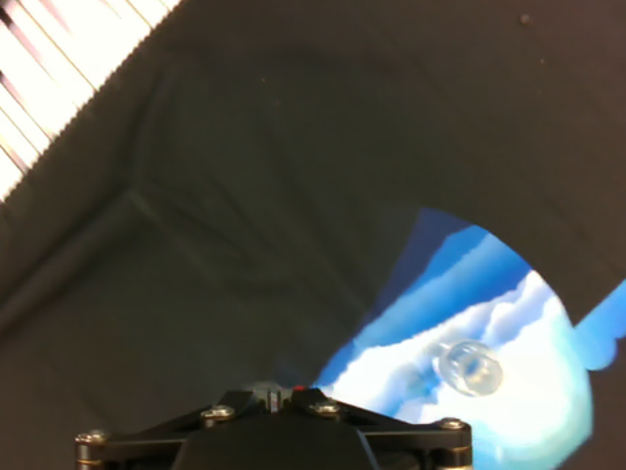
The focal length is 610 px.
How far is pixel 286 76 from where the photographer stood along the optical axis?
58.3 centimetres

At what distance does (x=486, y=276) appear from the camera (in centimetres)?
56.8

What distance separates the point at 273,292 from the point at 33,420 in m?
0.25

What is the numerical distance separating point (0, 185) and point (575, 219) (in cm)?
53.9

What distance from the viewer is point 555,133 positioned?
58.1cm

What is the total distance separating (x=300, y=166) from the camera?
574mm

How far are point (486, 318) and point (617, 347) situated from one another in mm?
118

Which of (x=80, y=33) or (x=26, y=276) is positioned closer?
(x=26, y=276)

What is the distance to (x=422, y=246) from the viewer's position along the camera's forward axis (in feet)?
1.87

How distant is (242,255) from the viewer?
0.56 meters

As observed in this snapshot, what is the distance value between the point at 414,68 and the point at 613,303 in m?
0.28

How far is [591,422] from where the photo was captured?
1.824 feet

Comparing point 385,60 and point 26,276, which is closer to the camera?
point 26,276

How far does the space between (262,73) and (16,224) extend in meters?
0.27

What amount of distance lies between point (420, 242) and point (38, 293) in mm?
354

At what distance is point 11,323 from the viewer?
0.54 m

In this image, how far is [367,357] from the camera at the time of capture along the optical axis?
558 millimetres

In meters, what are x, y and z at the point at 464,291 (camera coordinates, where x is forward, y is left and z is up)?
(0.566, -0.138, -0.051)

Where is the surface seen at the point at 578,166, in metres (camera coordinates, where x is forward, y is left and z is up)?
(0.579, -0.243, 0.063)

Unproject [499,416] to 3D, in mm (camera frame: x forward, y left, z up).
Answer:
(555, -167, -162)
